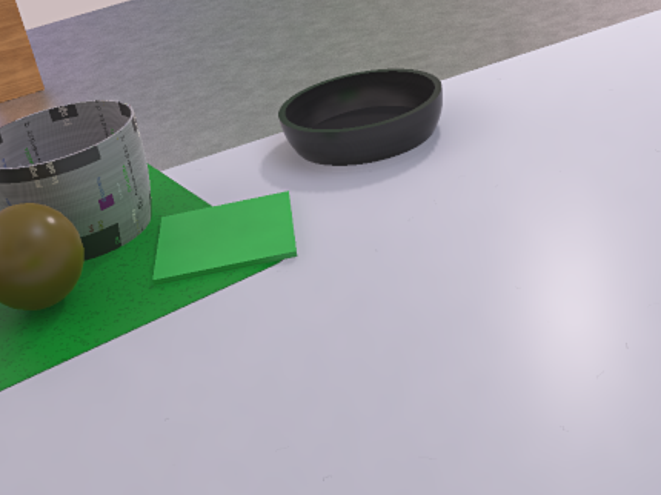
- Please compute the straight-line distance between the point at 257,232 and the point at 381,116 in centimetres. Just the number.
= 17
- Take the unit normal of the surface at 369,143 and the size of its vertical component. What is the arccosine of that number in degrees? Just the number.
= 77
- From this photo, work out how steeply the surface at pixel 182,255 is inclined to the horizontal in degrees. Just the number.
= 0
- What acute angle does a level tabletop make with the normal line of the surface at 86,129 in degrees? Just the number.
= 2
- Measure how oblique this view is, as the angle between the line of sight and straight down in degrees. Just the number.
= 62
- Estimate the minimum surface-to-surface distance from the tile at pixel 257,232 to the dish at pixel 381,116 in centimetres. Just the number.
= 4
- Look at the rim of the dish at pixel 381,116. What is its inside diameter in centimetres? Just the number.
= 10
